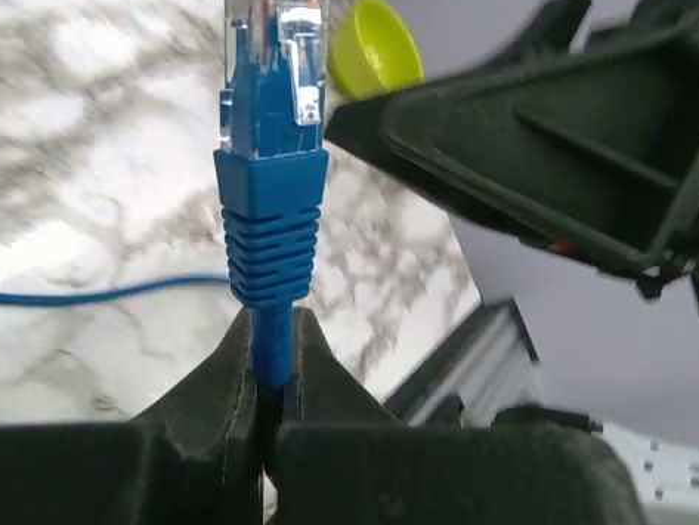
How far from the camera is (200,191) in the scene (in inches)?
15.98

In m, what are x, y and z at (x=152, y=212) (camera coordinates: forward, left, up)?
(0.371, 0.129, 0.033)

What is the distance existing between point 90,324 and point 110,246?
0.050 metres

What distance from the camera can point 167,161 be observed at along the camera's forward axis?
39.0 cm

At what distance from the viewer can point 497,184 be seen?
158mm

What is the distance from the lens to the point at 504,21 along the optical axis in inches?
25.17

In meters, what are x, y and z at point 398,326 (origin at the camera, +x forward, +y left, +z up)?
(0.558, -0.046, -0.060)

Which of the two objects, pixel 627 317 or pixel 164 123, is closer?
pixel 164 123

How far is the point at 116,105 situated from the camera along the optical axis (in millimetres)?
368

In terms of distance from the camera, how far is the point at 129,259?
0.348 m

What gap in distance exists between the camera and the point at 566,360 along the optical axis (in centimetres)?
74.7

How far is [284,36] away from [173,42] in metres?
0.394

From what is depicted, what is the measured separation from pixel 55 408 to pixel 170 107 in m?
0.220

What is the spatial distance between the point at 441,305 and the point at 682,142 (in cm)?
47.6

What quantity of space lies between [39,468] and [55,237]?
32.0 centimetres

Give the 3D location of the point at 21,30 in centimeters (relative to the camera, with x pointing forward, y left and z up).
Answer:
(32.8, 19.6, 13.9)

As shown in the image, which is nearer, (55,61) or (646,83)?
(646,83)

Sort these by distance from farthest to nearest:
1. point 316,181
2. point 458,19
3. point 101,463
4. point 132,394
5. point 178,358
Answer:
point 458,19 → point 178,358 → point 132,394 → point 316,181 → point 101,463

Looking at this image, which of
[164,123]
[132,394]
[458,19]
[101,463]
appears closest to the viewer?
[101,463]

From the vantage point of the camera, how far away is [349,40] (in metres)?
0.544

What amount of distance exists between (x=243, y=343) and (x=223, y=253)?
0.999 feet

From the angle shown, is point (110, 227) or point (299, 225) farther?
point (110, 227)

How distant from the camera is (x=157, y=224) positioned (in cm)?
37.0
